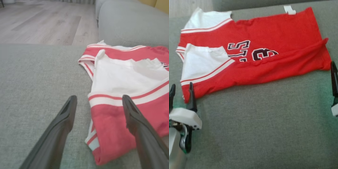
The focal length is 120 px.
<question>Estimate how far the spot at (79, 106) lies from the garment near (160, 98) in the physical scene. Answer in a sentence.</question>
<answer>A straight line from the garment near (160, 98) to the spot at (79, 106) would be 10 centimeters long.</answer>
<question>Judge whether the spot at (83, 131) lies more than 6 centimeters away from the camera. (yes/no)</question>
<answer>Yes.</answer>
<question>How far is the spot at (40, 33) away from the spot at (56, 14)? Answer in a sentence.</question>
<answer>The vector from the spot at (40, 33) to the spot at (56, 14) has a length of 90 centimeters.</answer>
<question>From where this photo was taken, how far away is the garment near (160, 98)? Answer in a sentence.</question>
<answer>The garment near (160, 98) lies at roughly 13 centimeters from the camera.</answer>
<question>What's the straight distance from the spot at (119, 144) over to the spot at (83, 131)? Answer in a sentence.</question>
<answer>The vector from the spot at (119, 144) to the spot at (83, 131) has a length of 4 centimeters.</answer>
